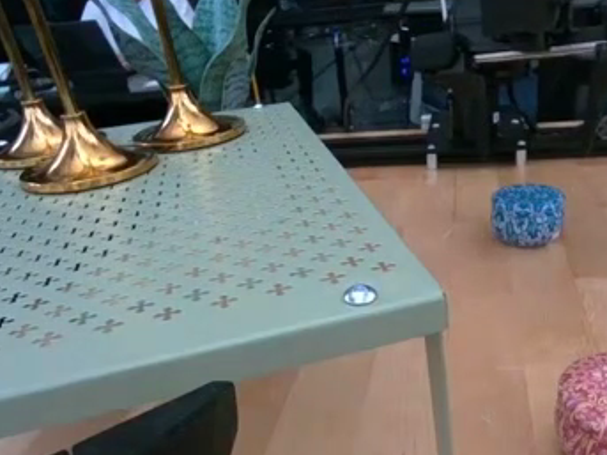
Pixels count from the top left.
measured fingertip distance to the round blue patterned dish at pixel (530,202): 0.408 metres
